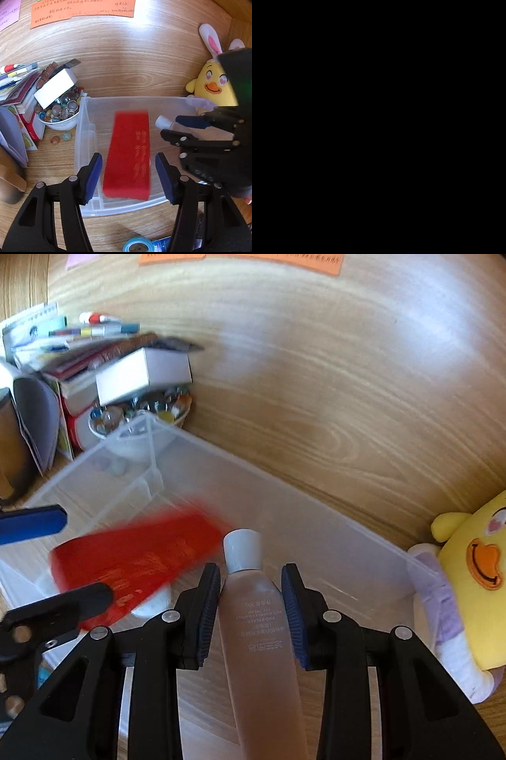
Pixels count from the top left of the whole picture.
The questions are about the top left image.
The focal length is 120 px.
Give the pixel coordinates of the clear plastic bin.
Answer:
[86, 135]

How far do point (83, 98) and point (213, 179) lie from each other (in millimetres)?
193

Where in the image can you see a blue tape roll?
(139, 246)

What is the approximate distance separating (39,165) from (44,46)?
0.23 meters

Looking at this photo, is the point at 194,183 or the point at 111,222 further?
the point at 111,222

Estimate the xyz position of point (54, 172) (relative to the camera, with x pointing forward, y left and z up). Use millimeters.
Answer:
(162, 121, -78)

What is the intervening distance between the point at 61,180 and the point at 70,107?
122 mm

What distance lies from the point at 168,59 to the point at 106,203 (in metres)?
0.32

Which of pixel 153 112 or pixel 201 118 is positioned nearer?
pixel 201 118

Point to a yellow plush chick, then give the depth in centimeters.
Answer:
(213, 87), 21.6 centimeters

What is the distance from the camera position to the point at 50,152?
186 mm

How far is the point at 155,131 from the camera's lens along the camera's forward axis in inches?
9.49

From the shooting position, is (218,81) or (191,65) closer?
(218,81)

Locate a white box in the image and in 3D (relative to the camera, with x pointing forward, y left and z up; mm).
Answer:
(55, 87), at (160, 114, 61)

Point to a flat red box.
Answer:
(127, 155)

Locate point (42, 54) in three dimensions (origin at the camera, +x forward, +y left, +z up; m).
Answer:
(0.163, 0.170, 0.145)

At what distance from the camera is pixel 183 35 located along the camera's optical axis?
20.1 cm

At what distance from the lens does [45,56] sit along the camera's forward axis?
169mm

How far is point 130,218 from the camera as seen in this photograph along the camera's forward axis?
0.424 ft

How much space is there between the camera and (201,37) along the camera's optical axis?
20.2 centimetres

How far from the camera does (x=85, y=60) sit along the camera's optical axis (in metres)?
0.21

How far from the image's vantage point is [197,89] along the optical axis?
26.9 cm
